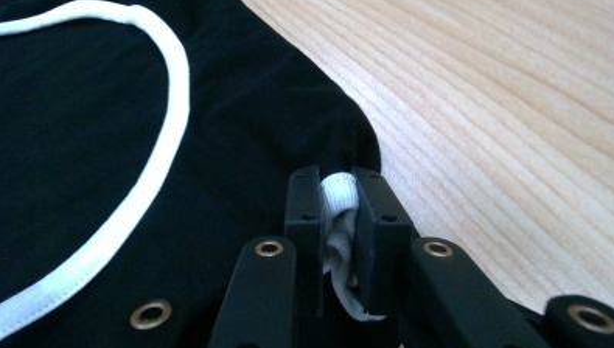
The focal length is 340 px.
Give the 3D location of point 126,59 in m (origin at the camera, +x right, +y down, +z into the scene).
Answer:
(-0.088, -0.056, 0.162)

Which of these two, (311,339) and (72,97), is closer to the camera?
(311,339)

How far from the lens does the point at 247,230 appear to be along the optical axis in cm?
9.3

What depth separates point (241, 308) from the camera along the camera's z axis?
5.3 cm

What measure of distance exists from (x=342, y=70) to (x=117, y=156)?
10.1cm

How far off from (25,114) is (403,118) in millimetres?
169

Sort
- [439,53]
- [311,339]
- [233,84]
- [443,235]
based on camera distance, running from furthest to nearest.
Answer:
[439,53] > [233,84] > [443,235] > [311,339]

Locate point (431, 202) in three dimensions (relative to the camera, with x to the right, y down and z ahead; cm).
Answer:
(4.4, 1.0, 12.1)

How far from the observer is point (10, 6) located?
19.0 cm

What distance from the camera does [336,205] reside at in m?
0.09

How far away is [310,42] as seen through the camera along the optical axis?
0.17m

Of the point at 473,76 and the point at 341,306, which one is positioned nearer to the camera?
the point at 341,306

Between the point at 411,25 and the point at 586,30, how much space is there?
0.08 meters

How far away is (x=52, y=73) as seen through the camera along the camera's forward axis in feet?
0.54

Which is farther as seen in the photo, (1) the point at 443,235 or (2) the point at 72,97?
(2) the point at 72,97

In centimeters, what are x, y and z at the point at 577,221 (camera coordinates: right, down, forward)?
(9.1, 1.6, 11.4)

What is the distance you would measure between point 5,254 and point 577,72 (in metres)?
0.22

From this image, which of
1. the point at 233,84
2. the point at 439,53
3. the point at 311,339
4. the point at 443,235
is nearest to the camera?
the point at 311,339

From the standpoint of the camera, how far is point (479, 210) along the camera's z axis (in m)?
0.12

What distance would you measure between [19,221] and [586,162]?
0.647ft

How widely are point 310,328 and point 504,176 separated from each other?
3.57 inches

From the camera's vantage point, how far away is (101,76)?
0.16 metres

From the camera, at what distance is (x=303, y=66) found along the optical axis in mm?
140
